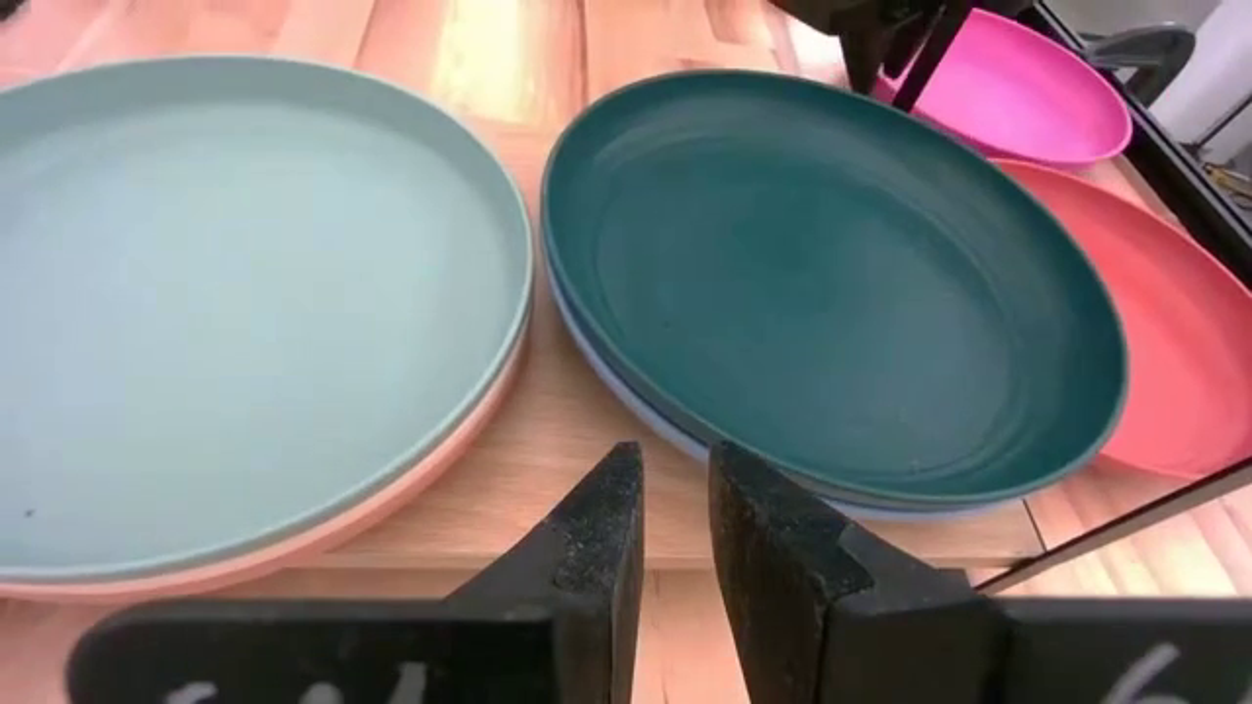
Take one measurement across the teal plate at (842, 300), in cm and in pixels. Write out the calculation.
Actual size: about 19.6 cm
Opposite edges: (548, 168), (1118, 413)
Apparent size = sqrt((1118 - 548)^2 + (413 - 168)^2) = 620 px
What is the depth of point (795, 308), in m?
0.231
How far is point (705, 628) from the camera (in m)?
0.214
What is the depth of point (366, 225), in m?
0.225
